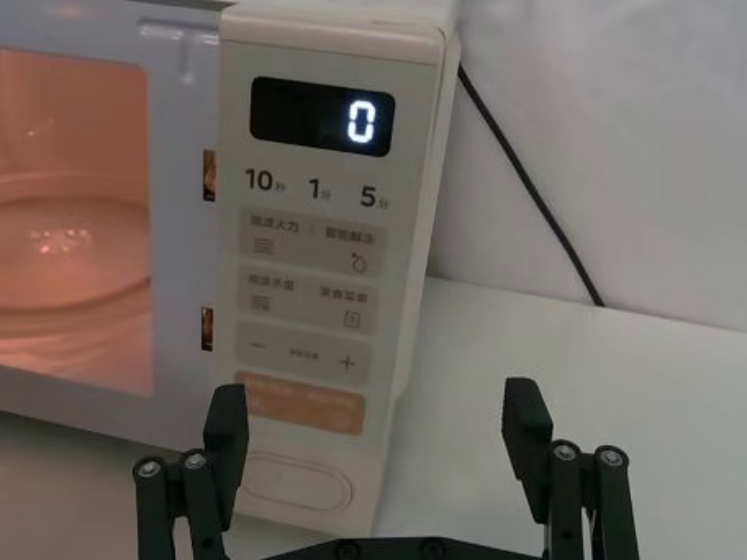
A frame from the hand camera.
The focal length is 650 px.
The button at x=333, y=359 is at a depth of 0.27 metres.
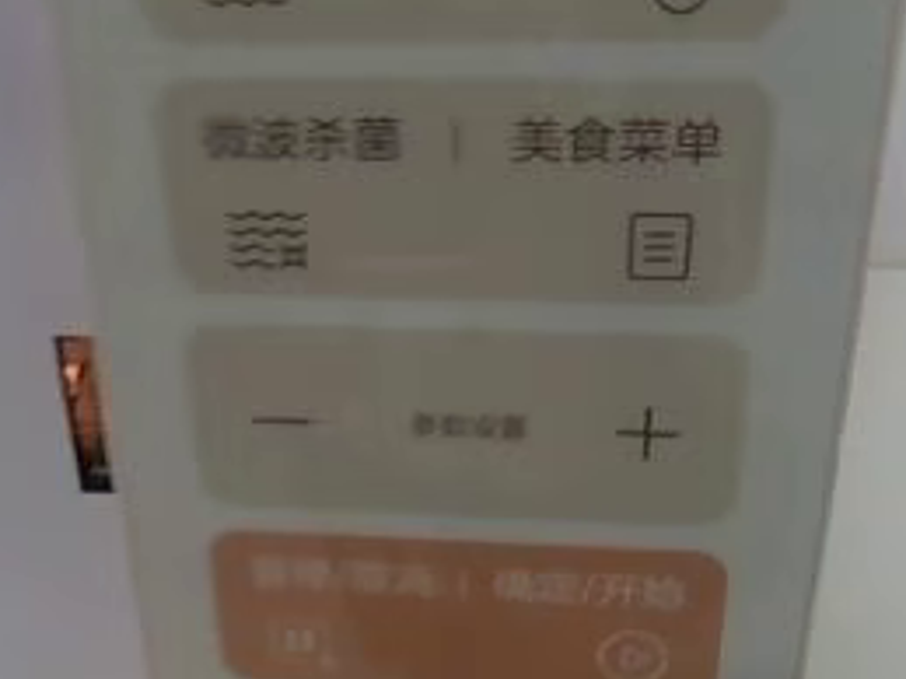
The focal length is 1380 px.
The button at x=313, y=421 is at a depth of 0.15 metres.
